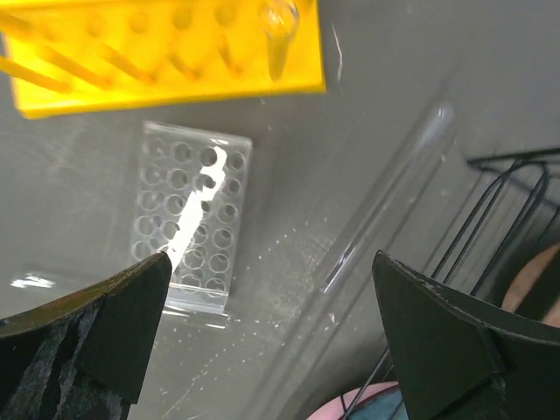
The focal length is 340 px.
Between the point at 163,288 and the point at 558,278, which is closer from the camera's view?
the point at 163,288

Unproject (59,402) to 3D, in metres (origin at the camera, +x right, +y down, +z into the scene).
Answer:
(-0.048, 0.041, 0.074)

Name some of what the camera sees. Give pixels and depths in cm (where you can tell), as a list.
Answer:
- yellow rack (166,52): 25.2 cm
- glass tube (278,31)

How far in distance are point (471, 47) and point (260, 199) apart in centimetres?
20.9

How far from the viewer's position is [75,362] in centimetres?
7.9

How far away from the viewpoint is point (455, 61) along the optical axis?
0.27 metres

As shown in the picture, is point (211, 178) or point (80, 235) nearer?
point (211, 178)

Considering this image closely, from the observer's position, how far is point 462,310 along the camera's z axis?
0.08m

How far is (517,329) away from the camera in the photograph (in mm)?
70

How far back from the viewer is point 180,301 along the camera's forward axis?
258mm

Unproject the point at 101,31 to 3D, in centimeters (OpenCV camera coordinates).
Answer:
(-13.1, -13.3, 24.8)

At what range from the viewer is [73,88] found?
252 millimetres

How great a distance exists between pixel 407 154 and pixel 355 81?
72 millimetres

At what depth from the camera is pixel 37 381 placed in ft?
0.22

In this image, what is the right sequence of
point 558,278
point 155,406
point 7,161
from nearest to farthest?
point 558,278 → point 7,161 → point 155,406

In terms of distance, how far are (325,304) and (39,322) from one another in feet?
0.81

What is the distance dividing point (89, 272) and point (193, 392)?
5.47 inches

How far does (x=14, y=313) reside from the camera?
287 mm
